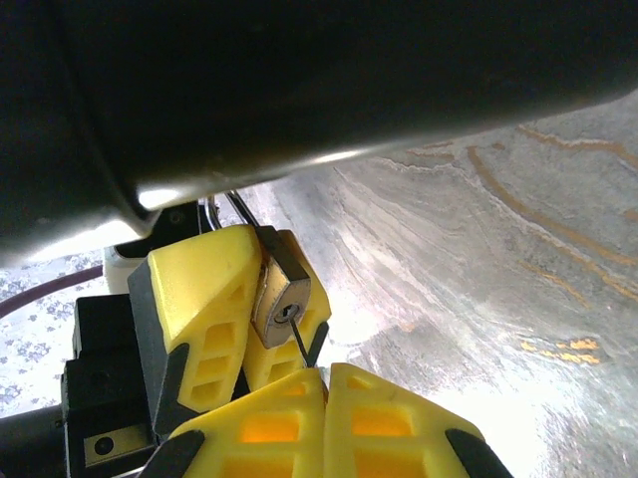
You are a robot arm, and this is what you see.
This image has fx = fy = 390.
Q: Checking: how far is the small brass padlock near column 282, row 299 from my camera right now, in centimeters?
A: roughly 11.1 centimeters
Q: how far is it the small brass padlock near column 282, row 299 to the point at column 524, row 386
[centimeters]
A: roughly 6.8 centimeters
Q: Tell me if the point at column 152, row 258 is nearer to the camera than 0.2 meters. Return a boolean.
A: true
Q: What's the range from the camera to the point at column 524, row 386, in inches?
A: roughly 3.9 inches
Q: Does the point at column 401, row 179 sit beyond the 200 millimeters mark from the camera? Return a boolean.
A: false
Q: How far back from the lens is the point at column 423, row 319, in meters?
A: roughly 0.146 meters
